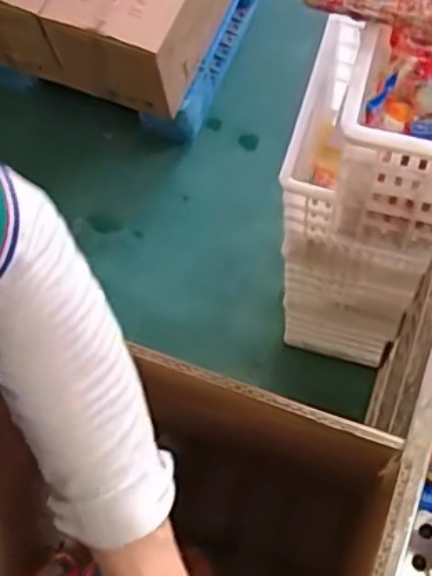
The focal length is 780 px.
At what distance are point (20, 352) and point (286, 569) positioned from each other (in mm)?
464

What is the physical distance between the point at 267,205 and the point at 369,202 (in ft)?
2.92

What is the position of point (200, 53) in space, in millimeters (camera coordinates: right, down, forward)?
(-33, -524, 1721)

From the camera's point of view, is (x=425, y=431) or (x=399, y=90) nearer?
(x=425, y=431)

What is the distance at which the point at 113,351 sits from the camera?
405 millimetres

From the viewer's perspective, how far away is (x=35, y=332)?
377mm

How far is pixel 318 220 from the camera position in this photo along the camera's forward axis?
1129 mm

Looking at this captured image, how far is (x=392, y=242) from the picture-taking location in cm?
96.0

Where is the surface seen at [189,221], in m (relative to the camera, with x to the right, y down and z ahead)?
(-0.058, -0.152, 1.771)

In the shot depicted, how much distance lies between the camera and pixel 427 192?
0.82 meters

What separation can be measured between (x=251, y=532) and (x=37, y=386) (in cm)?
52.5

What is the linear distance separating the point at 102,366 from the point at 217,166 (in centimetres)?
145.7

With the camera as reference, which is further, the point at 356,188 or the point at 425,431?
the point at 356,188

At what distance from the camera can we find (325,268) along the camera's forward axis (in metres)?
1.26

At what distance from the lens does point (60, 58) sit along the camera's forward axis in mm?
1675

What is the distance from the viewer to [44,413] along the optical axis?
1.277ft

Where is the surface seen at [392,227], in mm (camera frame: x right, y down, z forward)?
(213, -74, 926)

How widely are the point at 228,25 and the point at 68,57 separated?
0.44 meters

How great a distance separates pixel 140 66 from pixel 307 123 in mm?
642

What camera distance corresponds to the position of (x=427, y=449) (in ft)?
1.79
